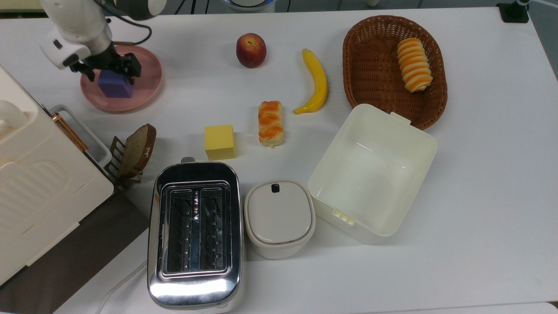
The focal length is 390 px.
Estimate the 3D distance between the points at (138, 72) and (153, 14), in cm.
21.1
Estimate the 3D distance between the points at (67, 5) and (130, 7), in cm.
9.7
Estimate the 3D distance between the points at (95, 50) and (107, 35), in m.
0.04
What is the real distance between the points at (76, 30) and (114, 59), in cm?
14.5
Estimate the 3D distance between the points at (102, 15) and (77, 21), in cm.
7.0
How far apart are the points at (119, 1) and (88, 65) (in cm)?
18.9
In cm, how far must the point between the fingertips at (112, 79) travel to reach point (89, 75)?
5.2
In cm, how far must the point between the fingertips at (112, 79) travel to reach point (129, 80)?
5.3
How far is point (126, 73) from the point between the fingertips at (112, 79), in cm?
7.0
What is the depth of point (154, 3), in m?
0.69
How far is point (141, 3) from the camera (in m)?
0.68
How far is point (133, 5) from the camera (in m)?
0.68
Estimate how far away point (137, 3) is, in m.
0.67
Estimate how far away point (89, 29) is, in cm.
70.2
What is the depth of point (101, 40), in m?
0.74
